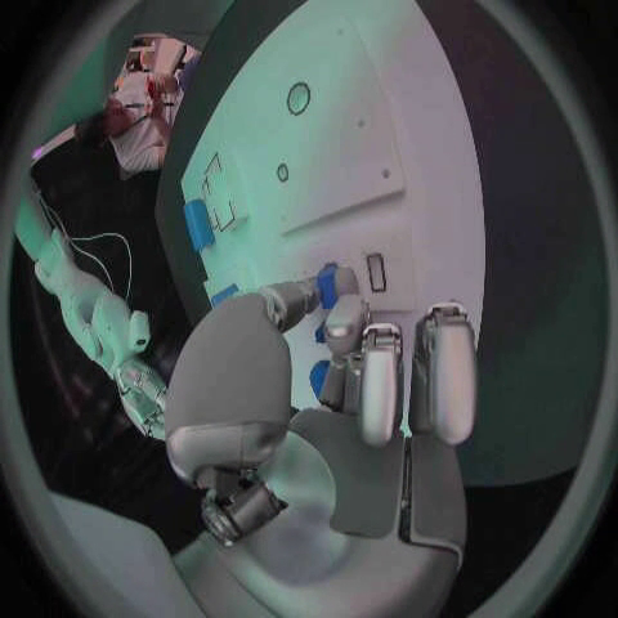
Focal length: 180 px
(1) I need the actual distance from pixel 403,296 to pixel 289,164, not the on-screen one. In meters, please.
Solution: That's roughly 0.123 m.
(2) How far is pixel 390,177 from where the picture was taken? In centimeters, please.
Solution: I'd estimate 9.0 cm.
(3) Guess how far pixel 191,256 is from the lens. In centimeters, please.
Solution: Depth: 34.2 cm.
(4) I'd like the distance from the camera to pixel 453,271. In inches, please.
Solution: Around 3.7 in.
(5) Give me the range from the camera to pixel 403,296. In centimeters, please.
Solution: The depth is 11.6 cm.
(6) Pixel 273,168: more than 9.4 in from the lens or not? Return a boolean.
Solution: false
